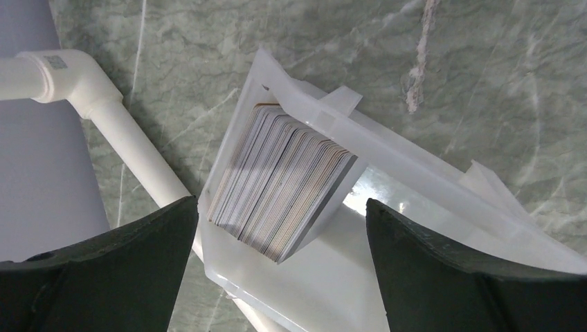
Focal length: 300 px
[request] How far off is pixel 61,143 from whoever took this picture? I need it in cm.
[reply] Approximately 26.7 cm.
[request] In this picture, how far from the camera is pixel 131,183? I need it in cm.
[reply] It's roughly 27.6 cm from the lens.
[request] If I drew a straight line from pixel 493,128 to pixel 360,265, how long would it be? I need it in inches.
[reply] 5.0 in
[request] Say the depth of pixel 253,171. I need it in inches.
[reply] Maybe 6.6 in.
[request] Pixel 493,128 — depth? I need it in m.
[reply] Maybe 0.173 m.
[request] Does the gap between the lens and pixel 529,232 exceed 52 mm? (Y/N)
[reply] Y
